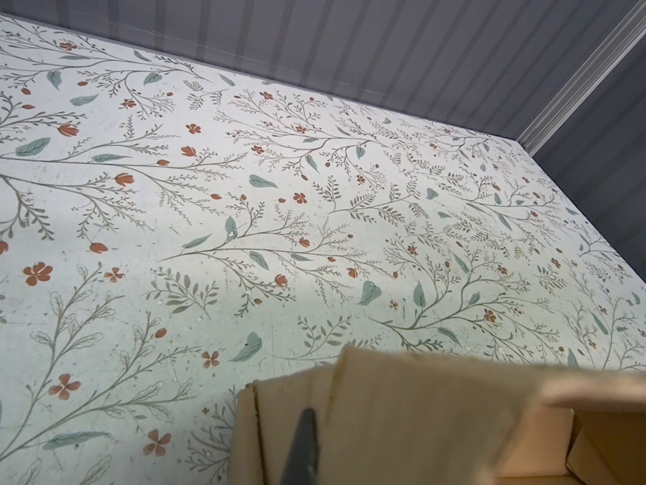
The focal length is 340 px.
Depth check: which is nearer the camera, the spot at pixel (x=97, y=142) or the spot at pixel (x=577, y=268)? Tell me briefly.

The spot at pixel (x=97, y=142) is closer to the camera.

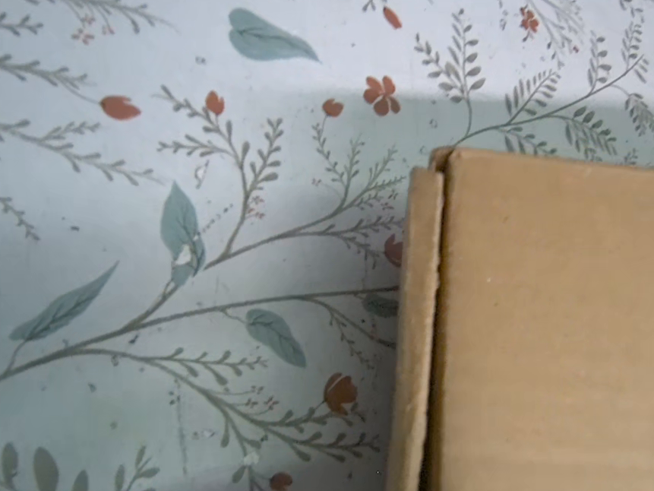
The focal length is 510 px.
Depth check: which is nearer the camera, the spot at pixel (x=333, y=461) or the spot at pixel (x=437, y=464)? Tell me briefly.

The spot at pixel (x=437, y=464) is closer to the camera.

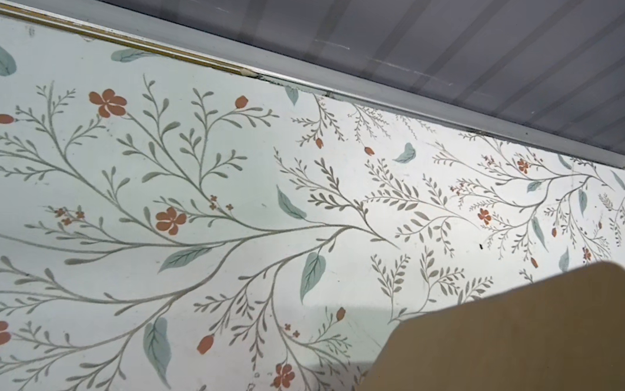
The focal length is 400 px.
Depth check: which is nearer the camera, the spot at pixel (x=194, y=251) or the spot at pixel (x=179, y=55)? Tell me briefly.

The spot at pixel (x=194, y=251) is closer to the camera.

